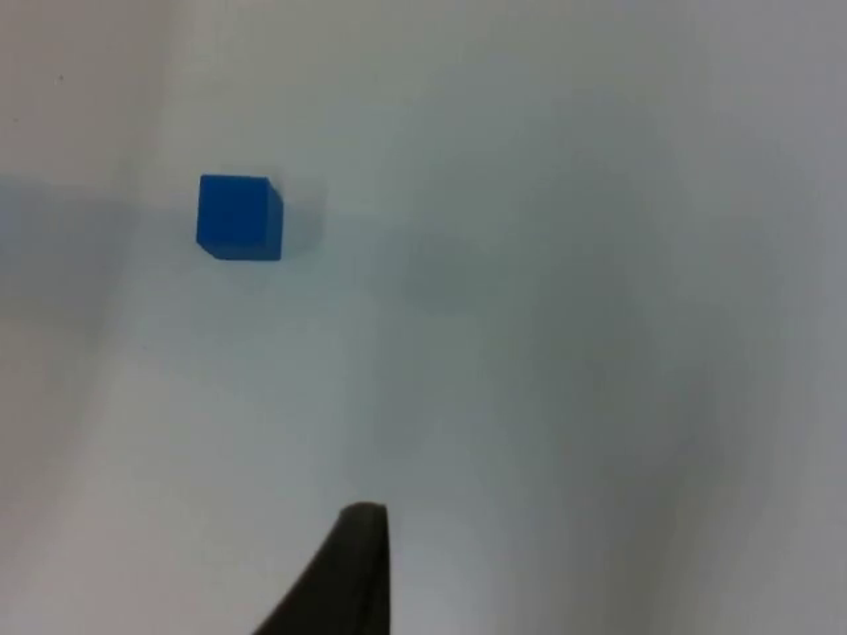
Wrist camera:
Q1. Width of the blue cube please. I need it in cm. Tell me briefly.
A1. The breadth of the blue cube is about 4.1 cm.

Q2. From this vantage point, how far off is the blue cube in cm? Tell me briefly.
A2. The blue cube lies at roughly 35.3 cm from the camera.

